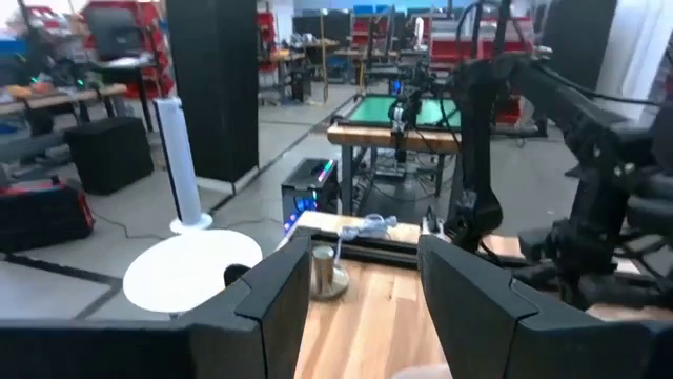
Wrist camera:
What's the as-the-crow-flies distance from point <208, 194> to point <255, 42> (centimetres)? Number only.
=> 147
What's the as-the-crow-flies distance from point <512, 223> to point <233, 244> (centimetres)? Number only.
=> 223
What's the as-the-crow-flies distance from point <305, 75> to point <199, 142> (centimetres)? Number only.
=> 327
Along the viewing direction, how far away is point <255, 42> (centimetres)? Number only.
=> 314
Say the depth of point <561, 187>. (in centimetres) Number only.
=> 316
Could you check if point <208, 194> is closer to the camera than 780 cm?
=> yes
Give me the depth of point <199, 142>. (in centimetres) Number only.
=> 315
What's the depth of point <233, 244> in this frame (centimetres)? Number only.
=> 116
